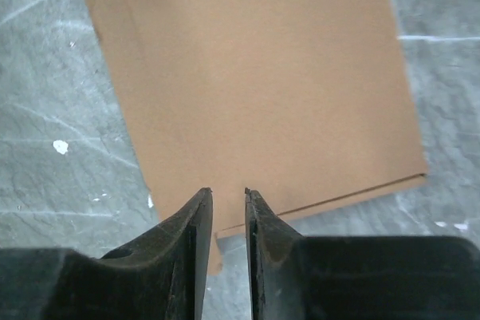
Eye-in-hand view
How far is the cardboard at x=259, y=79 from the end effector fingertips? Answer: I estimate 0.073 metres.
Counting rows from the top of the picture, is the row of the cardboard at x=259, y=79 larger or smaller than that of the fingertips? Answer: The row number is smaller for the cardboard at x=259, y=79.
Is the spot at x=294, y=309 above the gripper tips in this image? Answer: No.
